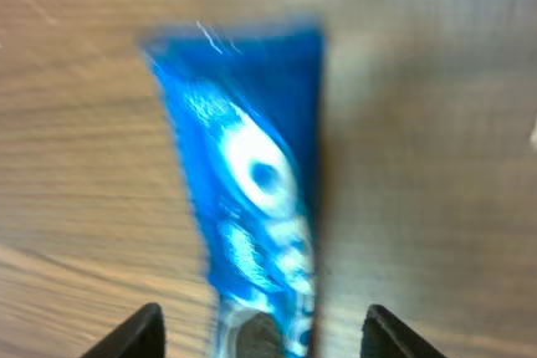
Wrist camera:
jaws-to-blue Oreo pack translation: Left: 1 cm, up: 5 cm, forward: 7 cm.
